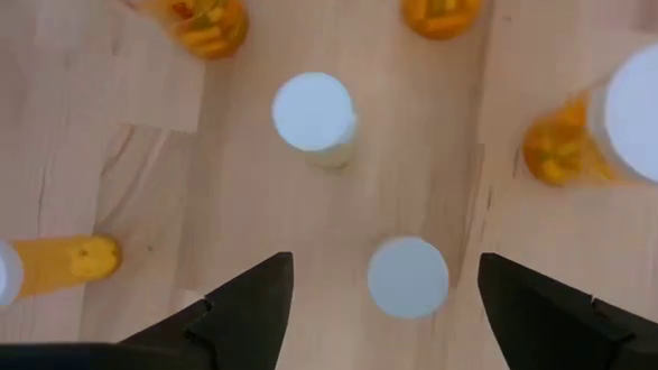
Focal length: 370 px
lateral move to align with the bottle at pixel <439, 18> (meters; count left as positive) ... -0.03
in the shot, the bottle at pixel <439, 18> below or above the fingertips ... above
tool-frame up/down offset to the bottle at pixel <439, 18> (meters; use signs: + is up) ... 0.08
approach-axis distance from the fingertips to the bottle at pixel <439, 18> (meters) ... 0.09
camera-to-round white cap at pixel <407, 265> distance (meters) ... 0.12
